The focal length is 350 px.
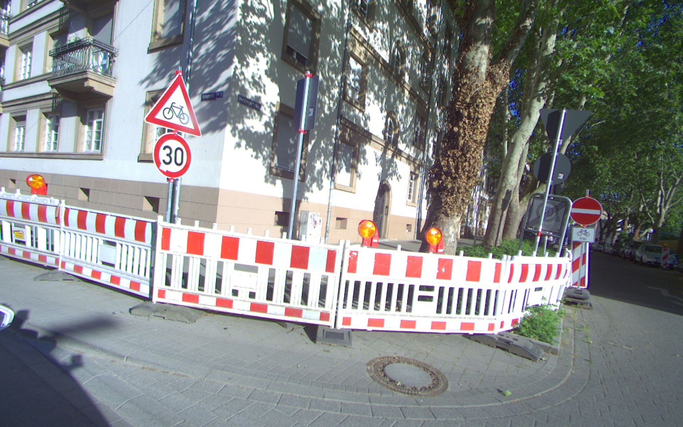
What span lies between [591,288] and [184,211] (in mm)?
12019

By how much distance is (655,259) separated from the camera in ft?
73.8

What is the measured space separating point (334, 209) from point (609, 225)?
83599 mm

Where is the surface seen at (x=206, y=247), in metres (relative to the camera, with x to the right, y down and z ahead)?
(-1.56, 0.27, 4.02)

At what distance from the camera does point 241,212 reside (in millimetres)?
9299

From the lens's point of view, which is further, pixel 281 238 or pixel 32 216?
pixel 281 238

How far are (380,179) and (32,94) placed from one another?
15.6m

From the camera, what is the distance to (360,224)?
14980 millimetres

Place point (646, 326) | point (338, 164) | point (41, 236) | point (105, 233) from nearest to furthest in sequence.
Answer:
point (105, 233)
point (646, 326)
point (41, 236)
point (338, 164)

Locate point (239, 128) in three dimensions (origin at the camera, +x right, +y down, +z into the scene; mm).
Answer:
(-2666, -2346, 9024)

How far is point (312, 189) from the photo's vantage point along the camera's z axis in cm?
1189

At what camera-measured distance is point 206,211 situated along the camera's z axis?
887 centimetres

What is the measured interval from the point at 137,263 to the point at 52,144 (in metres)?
12.1

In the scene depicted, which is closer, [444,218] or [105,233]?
[105,233]

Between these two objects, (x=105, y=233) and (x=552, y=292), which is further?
(x=552, y=292)

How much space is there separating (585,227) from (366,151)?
872 cm

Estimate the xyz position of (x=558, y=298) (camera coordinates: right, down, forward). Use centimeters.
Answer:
(350, 117, 570)

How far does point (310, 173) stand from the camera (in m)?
11.7

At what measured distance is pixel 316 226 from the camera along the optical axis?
11658 millimetres

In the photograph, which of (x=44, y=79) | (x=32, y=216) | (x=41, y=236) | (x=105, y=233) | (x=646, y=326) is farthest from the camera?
(x=44, y=79)

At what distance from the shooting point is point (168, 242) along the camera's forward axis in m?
4.04

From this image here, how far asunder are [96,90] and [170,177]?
9.18 metres

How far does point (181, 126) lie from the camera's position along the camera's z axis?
4.81m
